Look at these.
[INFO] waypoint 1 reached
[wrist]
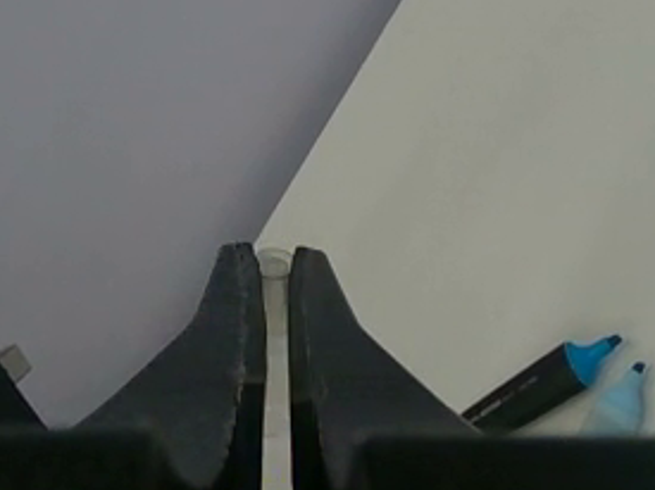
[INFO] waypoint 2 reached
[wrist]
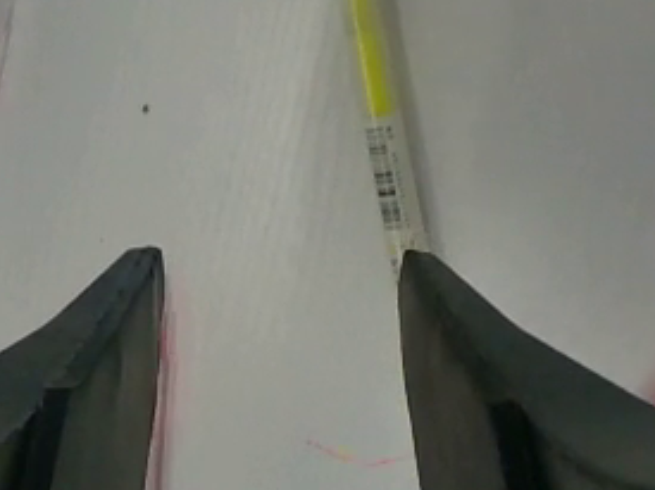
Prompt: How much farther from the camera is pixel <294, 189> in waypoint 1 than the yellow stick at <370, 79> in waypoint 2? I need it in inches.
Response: 21.8 inches

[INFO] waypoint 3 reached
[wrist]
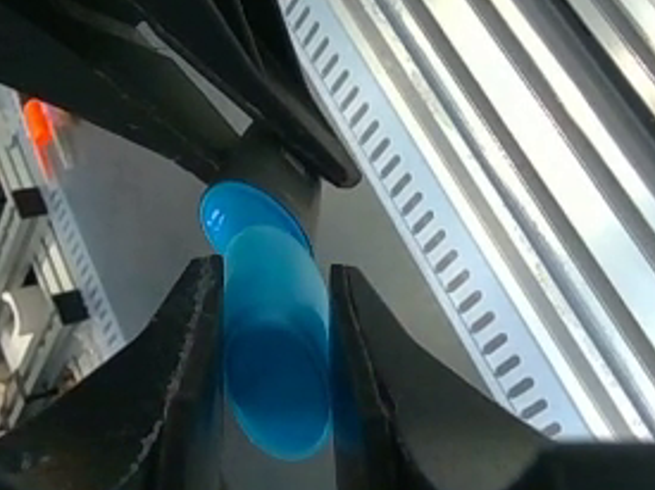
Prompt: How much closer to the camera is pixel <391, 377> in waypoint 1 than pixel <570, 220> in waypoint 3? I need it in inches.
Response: 11.5 inches

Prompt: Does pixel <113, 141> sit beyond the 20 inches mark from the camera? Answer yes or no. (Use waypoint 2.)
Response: no

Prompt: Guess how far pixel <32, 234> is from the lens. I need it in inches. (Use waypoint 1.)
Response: 28.1 inches

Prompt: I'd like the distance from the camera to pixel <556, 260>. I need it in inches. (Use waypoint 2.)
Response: 8.6 inches

